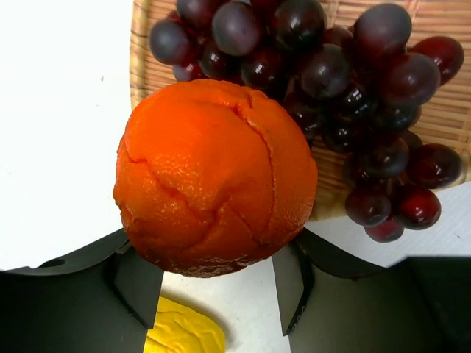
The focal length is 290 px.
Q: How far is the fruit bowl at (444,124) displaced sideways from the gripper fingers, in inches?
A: Right 4.4in.
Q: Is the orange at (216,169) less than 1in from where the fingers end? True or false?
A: False.
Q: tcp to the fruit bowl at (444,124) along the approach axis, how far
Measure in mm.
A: 32mm.
